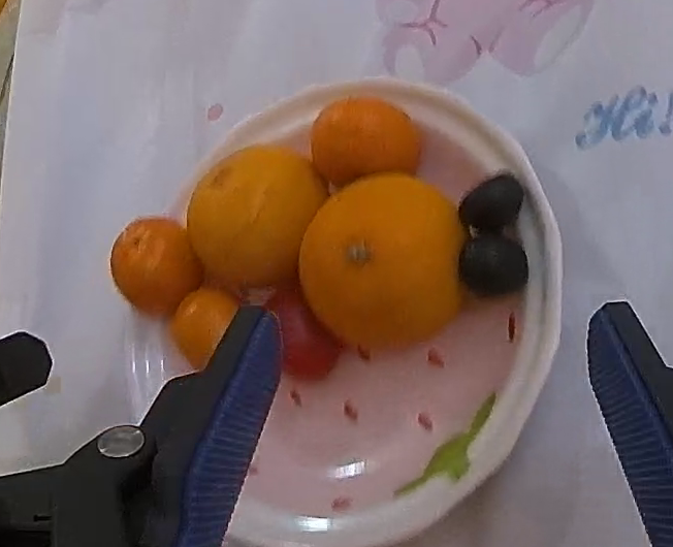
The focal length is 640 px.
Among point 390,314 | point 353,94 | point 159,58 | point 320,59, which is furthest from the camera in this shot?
point 159,58

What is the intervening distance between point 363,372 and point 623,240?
113mm

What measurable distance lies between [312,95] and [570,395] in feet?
0.559

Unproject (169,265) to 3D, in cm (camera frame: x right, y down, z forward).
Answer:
(-7.1, -0.2, 26.4)

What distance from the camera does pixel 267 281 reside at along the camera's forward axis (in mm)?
254

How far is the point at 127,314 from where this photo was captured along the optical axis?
315mm

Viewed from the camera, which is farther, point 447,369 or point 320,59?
point 320,59

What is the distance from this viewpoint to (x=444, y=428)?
0.226 m

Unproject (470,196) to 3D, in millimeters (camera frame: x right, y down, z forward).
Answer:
(46, -26, 214)

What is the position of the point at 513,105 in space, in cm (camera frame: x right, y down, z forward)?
(7.1, -6.7, 24.1)

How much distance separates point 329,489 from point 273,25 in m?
0.236

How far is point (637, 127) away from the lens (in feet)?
0.678

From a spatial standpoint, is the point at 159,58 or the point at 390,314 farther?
the point at 159,58

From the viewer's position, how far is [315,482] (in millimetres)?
244

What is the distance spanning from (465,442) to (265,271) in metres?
0.100

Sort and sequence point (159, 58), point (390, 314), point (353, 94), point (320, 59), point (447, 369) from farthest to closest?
point (159, 58)
point (320, 59)
point (353, 94)
point (447, 369)
point (390, 314)

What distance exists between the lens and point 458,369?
0.763 ft

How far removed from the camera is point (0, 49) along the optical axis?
188.8 centimetres

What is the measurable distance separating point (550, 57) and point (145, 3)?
27.9cm

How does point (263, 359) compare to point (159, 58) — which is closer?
point (263, 359)

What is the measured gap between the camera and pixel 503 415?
0.199 m

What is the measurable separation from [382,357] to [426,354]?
1.9 cm

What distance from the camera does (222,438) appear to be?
9.3cm
